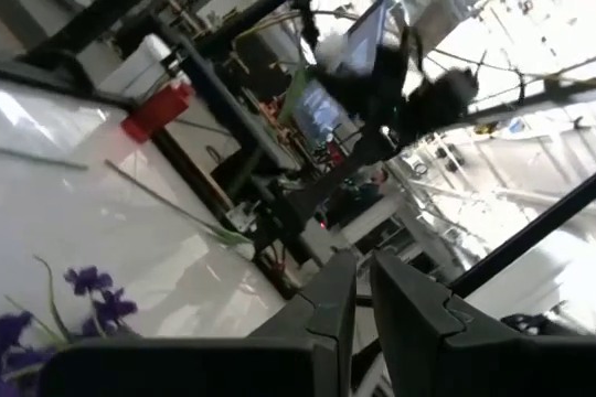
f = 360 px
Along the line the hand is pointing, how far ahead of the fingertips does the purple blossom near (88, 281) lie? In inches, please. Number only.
5.5
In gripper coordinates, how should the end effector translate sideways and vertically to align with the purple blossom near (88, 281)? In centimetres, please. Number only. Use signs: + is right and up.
(-20.0, -9.6)
